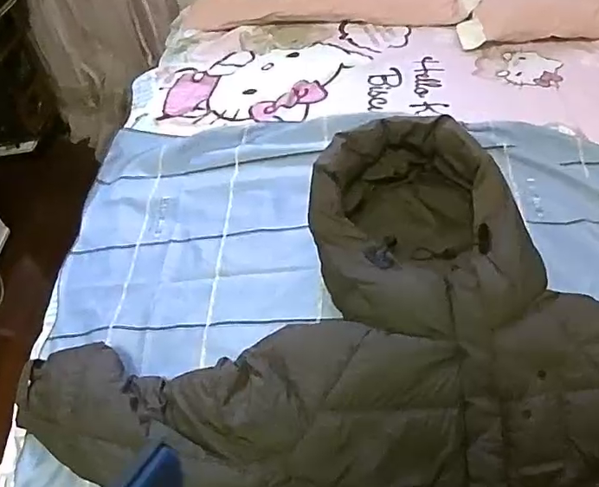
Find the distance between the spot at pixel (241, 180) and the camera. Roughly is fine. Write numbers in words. Eight hundred sixty-five millimetres.
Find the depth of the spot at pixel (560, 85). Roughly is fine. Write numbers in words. Nine hundred fourteen millimetres.
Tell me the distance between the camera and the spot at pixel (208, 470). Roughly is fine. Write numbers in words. Four hundred eighty-two millimetres.
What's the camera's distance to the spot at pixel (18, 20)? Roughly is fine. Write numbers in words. One thousand four hundred thirty-three millimetres.
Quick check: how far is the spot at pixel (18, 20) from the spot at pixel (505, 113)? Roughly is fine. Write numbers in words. One thousand four hundred seventy-six millimetres.
